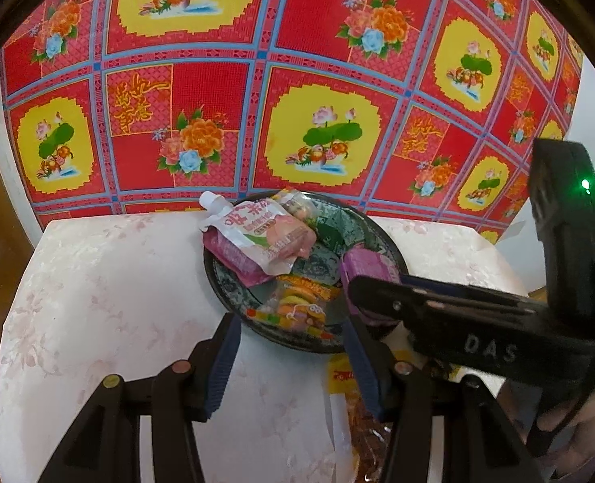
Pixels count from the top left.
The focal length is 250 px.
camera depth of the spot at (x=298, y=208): 0.224 m
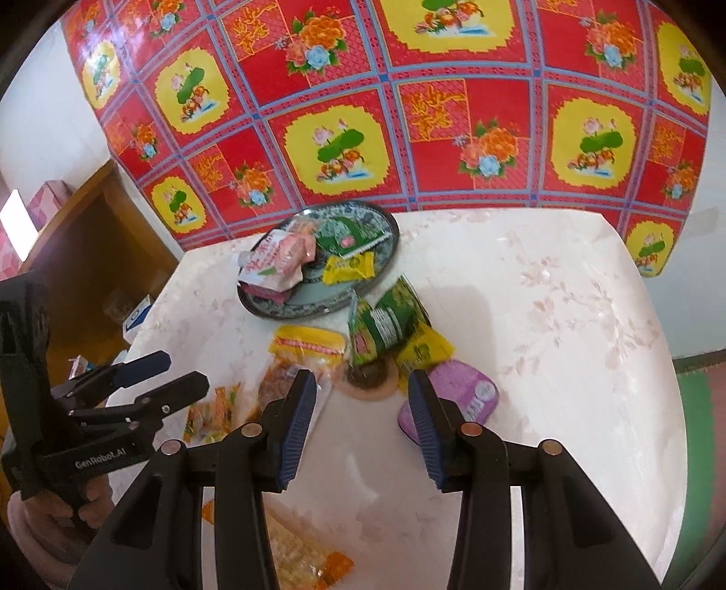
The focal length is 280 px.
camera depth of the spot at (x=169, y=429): 0.204 m
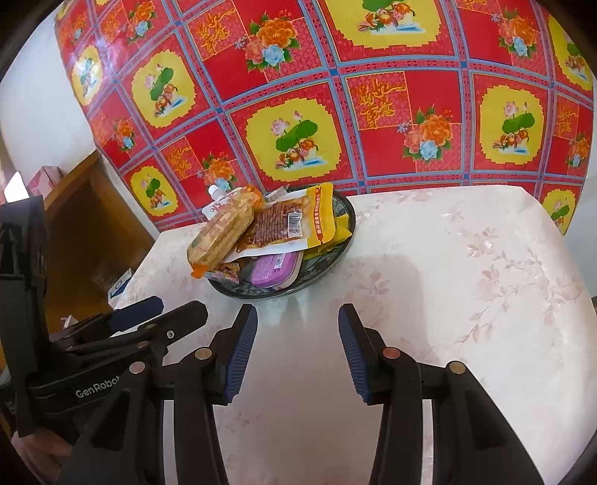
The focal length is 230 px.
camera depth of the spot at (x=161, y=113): 0.245 m
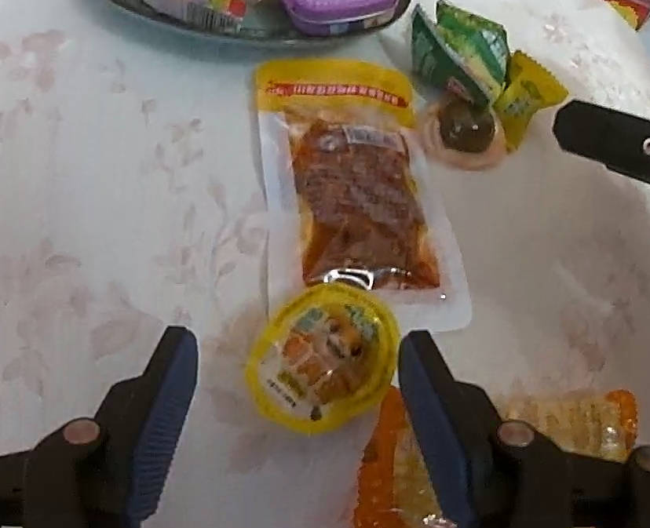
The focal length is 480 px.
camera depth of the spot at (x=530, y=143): 0.216 m
